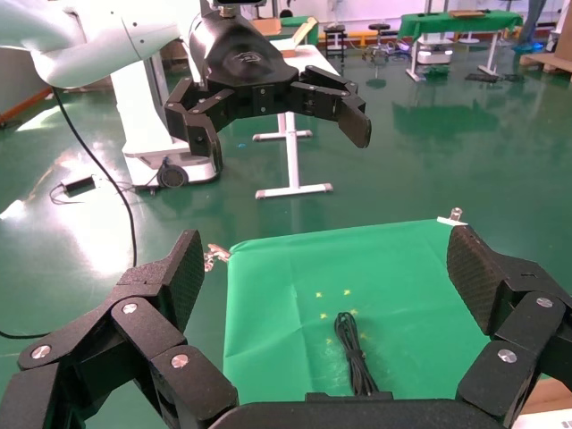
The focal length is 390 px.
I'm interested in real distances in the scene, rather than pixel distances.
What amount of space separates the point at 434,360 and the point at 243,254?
47.8 cm

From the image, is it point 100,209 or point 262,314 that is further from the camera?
point 100,209

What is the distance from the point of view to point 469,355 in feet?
2.170

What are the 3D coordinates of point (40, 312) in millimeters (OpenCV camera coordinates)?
(-859, 344, 1384)

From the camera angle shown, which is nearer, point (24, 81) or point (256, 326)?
point (256, 326)

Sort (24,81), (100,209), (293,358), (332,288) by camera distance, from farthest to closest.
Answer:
(24,81)
(100,209)
(332,288)
(293,358)

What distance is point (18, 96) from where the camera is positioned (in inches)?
140.27

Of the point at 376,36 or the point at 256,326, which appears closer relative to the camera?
the point at 256,326

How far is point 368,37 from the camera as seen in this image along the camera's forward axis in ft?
13.790

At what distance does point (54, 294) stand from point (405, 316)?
130.5 cm

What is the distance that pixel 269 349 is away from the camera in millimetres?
702

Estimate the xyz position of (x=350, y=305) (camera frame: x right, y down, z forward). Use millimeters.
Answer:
(131, 183, 779)

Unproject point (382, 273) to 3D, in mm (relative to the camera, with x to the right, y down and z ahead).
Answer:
(214, 129, 851)

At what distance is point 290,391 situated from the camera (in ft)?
2.055

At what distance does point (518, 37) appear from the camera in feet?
13.258

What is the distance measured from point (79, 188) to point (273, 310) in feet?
5.935

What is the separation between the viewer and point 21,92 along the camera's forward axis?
11.882 feet

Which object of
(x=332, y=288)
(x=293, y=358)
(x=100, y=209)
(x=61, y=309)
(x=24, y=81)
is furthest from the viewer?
(x=24, y=81)

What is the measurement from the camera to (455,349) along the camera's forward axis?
0.672 m

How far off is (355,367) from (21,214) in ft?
6.436

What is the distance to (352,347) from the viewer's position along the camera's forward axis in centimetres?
69.0

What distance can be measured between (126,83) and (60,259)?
34.58 inches

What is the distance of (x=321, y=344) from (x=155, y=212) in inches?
52.80
